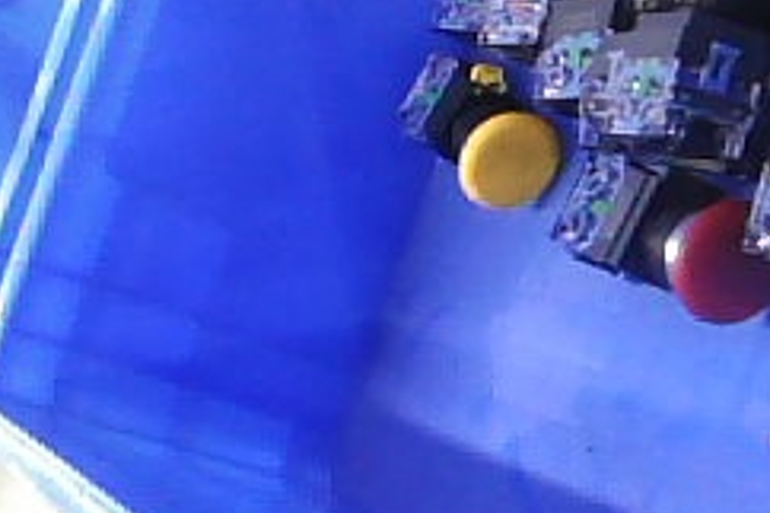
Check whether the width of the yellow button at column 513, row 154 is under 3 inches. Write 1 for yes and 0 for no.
1
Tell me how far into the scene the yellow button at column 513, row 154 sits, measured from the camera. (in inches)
~21.7 inches
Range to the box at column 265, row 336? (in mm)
~612 millimetres
